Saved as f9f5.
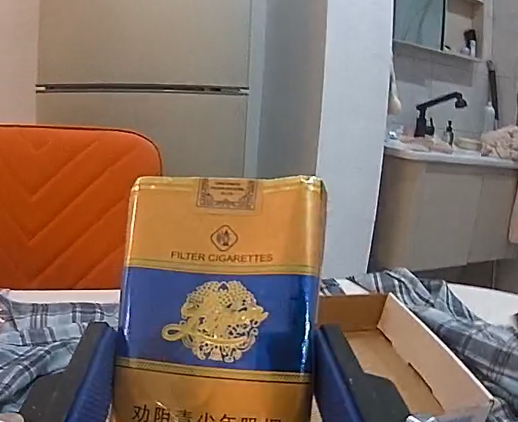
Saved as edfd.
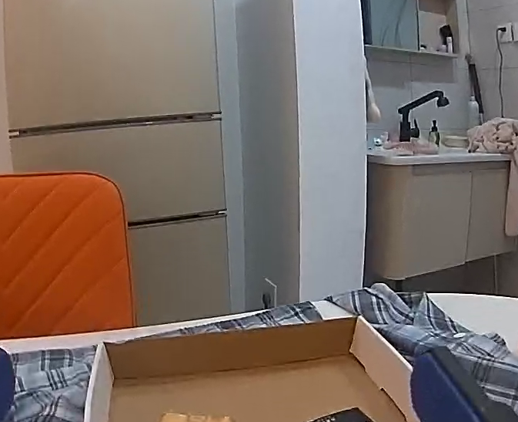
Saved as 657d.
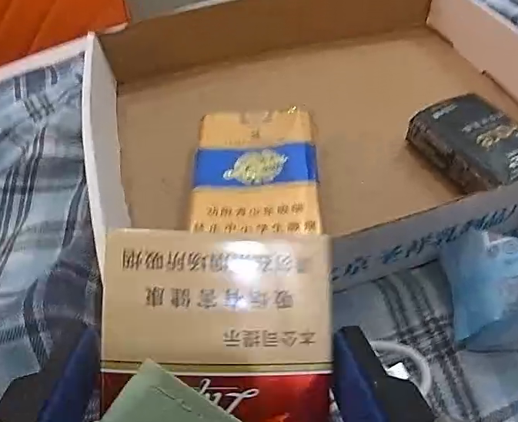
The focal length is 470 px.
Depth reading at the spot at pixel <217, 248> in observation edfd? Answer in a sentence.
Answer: Its depth is about 47.8 inches.
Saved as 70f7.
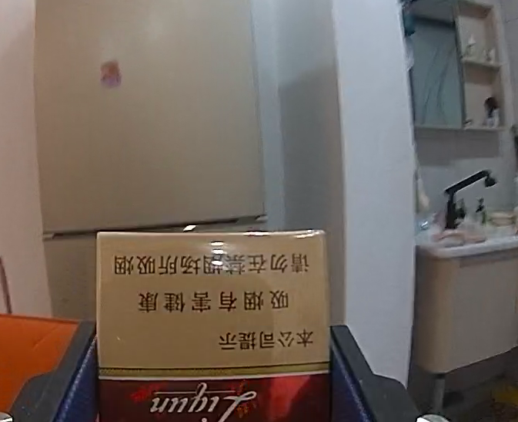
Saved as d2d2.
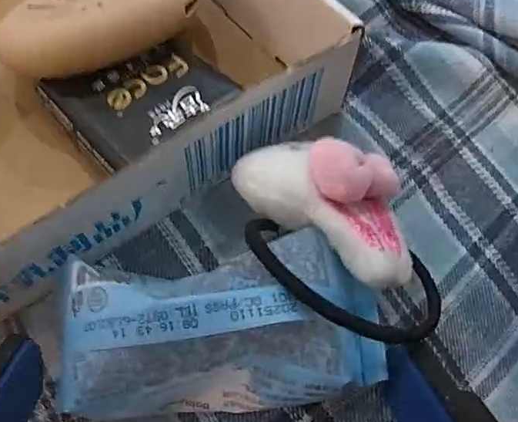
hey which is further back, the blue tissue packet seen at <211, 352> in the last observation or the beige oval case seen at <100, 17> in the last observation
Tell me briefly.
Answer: the beige oval case
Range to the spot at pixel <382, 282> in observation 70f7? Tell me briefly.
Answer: Roughly 52.3 inches from the viewpoint.
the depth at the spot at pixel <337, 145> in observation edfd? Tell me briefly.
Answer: Maybe 54.7 inches.
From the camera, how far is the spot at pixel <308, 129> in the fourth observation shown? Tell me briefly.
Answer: 57.8 inches from the camera.
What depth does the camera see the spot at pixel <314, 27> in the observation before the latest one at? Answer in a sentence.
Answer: It's 53.3 inches away.
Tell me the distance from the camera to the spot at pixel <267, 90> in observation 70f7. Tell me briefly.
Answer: Close to 65.5 inches.
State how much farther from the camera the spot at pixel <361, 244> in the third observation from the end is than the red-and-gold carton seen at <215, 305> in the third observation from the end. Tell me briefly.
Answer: Around 1.7 inches deeper.
